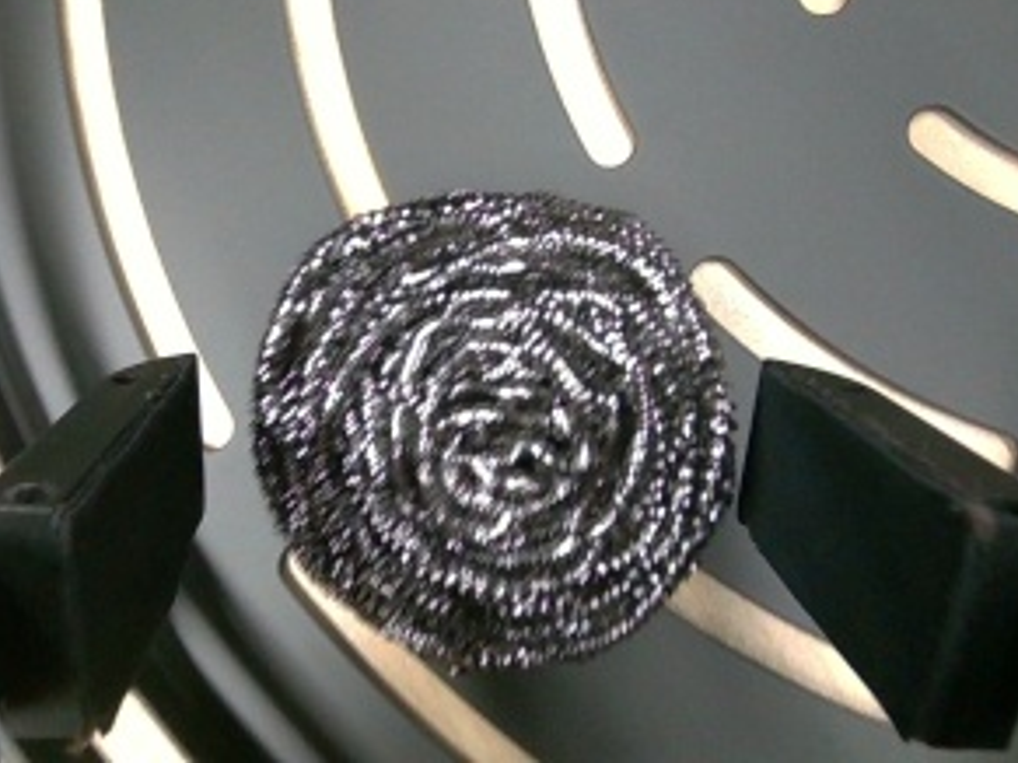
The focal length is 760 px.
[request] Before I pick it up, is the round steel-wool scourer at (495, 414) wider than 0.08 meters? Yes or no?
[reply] no
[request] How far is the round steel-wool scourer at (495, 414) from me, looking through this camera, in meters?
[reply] 0.088 meters
